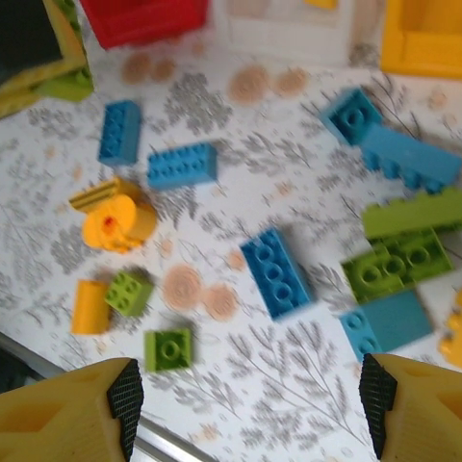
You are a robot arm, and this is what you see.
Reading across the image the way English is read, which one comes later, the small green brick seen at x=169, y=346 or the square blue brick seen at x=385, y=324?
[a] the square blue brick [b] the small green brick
a
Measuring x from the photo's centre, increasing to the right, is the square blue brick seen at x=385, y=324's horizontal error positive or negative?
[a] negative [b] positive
b
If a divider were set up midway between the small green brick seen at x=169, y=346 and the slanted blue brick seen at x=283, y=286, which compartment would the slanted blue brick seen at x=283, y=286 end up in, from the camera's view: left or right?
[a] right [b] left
a
